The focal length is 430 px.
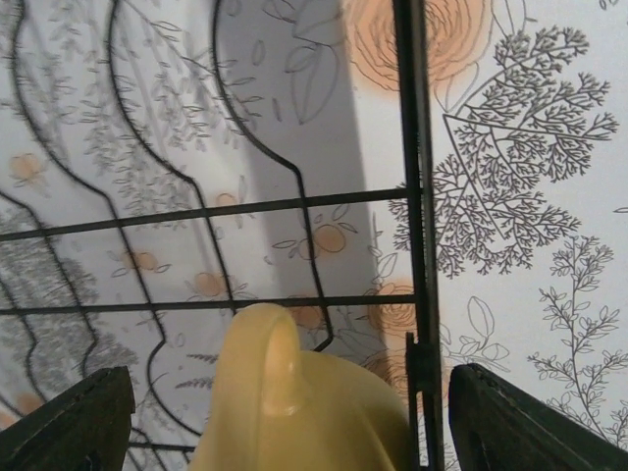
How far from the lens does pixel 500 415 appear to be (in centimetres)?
7.4

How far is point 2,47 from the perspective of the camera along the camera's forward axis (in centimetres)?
14.8

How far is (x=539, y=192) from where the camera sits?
0.470 feet

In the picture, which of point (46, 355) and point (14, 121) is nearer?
point (14, 121)

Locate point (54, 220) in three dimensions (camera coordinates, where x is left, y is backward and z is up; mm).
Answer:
(119, -184, 7)

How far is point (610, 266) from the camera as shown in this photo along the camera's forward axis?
152mm

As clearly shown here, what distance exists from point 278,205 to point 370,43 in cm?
6.4

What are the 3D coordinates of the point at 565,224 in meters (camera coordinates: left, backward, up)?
(-0.083, -0.147, 0.004)

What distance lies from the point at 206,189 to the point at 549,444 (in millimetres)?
135

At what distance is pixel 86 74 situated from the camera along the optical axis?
0.148 metres

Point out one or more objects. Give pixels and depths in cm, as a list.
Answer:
- yellow mug (304, 392): 12.7 cm

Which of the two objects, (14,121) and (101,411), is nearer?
(101,411)

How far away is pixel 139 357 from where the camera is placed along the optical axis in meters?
0.219

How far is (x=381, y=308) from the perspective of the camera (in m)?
0.177

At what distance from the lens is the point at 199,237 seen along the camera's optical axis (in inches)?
6.89

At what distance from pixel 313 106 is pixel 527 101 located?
0.065 metres

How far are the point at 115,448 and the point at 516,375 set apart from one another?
15.8 centimetres

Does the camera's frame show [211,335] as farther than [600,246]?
Yes
